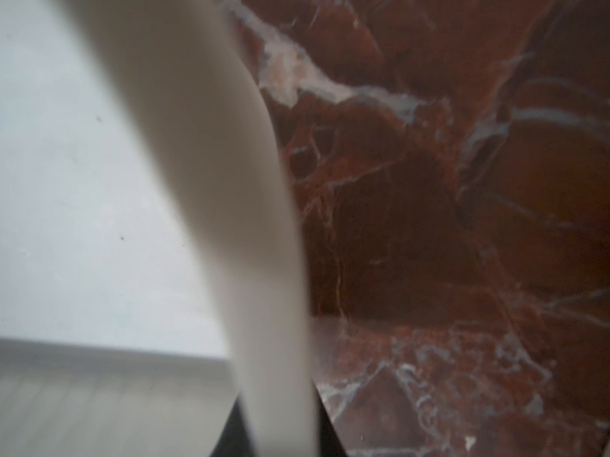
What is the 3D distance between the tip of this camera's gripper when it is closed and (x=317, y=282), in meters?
0.04

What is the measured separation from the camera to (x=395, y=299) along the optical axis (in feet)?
0.37

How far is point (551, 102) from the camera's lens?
101 millimetres

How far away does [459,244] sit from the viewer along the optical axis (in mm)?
110

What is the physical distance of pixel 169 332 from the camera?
115 millimetres

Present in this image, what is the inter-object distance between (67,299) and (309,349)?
0.12 meters

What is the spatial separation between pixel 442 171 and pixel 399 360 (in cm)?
7.6

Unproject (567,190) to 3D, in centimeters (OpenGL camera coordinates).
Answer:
(9.4, 1.3, -10.5)

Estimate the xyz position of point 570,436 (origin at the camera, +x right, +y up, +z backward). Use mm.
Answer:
(106, -79, -117)

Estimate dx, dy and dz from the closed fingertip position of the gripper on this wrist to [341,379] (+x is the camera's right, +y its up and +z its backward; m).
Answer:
(0.027, -0.013, -0.026)

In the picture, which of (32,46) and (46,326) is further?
(46,326)

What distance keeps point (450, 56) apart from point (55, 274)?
0.19 m

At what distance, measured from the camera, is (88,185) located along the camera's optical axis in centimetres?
10.4

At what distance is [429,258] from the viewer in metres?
0.11

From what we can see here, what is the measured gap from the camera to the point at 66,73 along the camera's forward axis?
0.10m

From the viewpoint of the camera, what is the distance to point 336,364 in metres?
0.12

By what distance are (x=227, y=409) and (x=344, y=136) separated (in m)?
0.13

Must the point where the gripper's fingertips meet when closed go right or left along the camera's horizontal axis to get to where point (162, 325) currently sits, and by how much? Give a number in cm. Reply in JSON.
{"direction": "left", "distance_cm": 5.7}

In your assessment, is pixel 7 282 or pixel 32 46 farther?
pixel 7 282

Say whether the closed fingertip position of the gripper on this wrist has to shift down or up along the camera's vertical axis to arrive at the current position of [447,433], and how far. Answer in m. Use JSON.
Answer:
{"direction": "down", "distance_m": 0.033}

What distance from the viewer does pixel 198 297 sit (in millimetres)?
112

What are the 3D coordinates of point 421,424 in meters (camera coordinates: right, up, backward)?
(0.051, -0.081, -0.121)

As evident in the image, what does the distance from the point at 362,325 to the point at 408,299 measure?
0.02 meters
